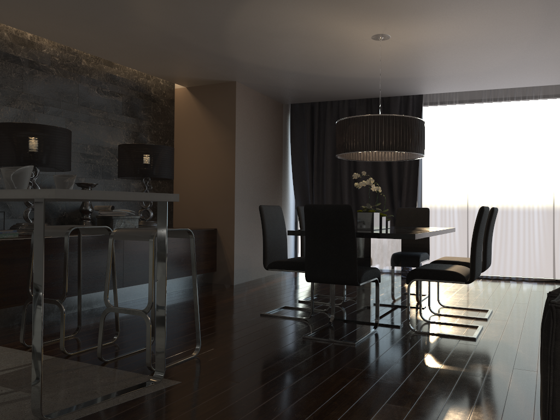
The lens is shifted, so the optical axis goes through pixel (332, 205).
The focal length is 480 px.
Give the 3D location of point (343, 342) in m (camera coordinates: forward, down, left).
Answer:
(3.33, 0.95, -0.07)

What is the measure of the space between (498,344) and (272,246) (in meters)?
2.03

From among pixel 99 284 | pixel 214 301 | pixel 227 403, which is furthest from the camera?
pixel 214 301

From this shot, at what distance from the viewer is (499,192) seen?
21.5 feet

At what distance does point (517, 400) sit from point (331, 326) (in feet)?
5.64

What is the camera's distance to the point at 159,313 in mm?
2580

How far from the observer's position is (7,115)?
4354 millimetres

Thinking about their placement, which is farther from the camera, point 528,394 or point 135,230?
point 135,230

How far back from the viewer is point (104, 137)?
5.30 m

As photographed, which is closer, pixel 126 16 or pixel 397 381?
pixel 397 381

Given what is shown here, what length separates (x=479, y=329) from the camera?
12.2ft

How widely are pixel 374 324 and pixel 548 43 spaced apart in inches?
120

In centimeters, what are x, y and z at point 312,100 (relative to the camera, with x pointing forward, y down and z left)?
(689, -150, 29)

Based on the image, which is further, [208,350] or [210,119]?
[210,119]

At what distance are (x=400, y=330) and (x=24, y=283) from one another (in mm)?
2980

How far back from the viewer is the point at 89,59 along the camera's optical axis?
514 centimetres

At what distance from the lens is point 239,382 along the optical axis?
101 inches

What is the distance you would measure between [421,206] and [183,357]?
4647 mm

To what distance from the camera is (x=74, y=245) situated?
13.8 ft

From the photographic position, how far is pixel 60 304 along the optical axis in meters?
2.99

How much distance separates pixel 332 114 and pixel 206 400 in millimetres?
5399

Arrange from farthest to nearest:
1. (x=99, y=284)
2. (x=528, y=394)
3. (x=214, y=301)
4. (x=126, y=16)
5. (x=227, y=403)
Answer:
(x=214, y=301) > (x=99, y=284) > (x=126, y=16) > (x=528, y=394) > (x=227, y=403)

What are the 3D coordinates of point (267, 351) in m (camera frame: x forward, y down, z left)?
(3.13, 0.95, 0.43)
